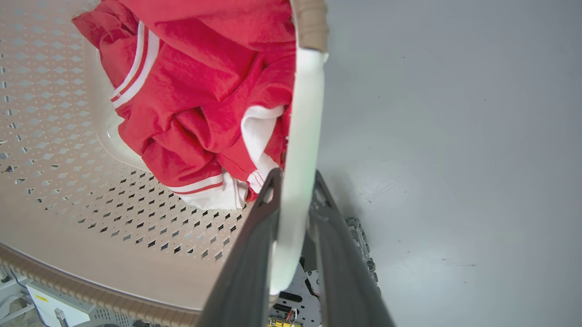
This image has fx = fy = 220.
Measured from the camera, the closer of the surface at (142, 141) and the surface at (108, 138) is the surface at (142, 141).
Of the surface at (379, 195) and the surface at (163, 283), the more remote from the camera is the surface at (379, 195).
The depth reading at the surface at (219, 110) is 17 cm.
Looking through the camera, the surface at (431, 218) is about 40 cm away.
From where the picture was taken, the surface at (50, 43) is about 21 cm away.
